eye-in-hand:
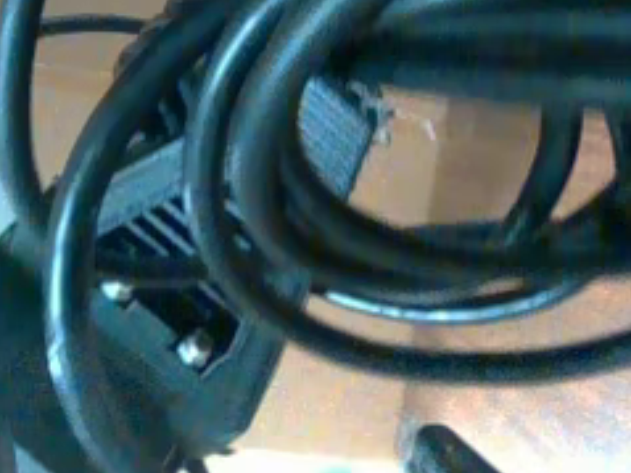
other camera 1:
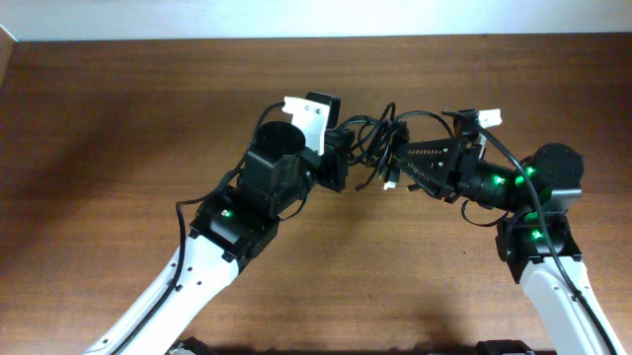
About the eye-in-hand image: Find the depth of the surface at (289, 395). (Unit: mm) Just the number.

994

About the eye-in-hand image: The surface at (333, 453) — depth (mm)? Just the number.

1013

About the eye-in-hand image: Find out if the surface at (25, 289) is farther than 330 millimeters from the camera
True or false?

False.

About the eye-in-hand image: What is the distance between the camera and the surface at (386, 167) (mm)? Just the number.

983

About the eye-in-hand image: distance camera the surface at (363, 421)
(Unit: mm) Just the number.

1013

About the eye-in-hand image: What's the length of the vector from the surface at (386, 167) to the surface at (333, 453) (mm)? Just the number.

330

